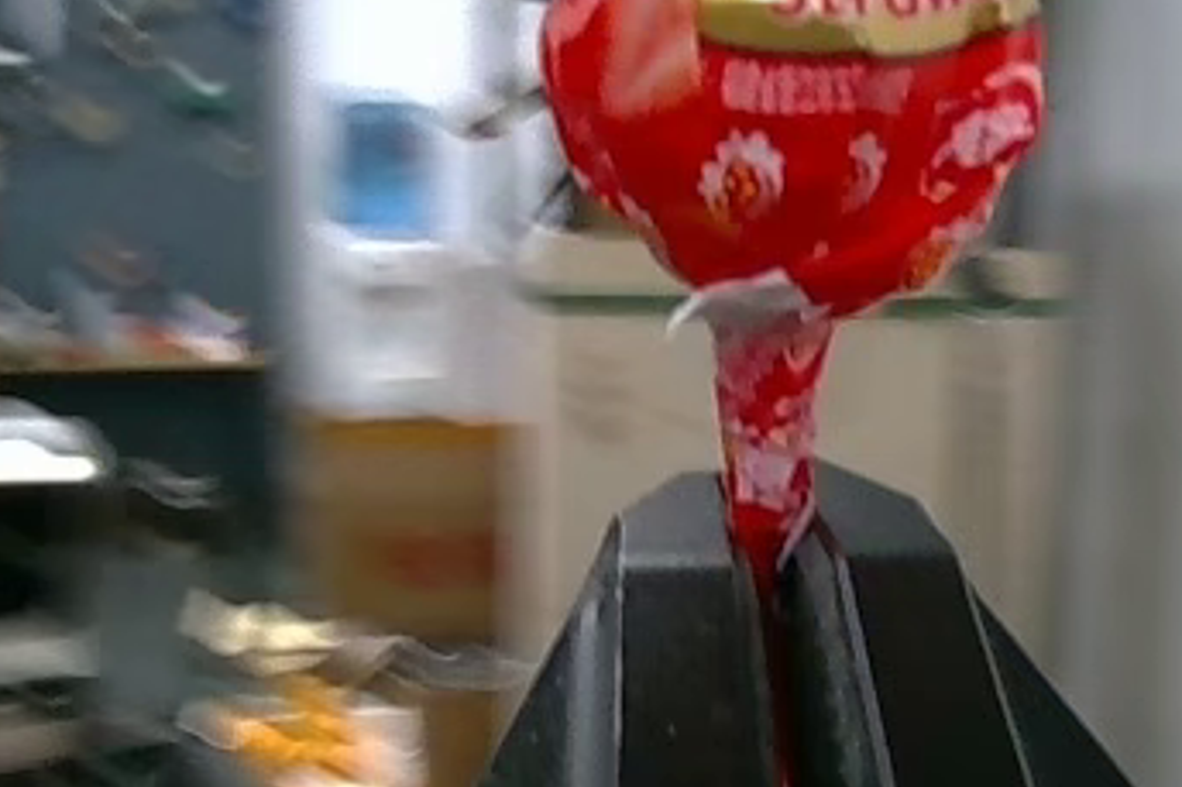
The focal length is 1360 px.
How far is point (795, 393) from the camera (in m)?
0.086
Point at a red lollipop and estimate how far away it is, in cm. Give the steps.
Position in the image: (792, 22)
Edge pixels: (626, 221), (1038, 38)
Span in pixels = √((1038 - 626)² + (221 - 38)²) = 451 px
Real span ≈ 2.9 cm
Depth = focal length · real span / span in pixels = 1360 · 2.9 / 451 = 8.7 cm
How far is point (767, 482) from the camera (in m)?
0.086
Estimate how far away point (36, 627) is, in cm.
30.0
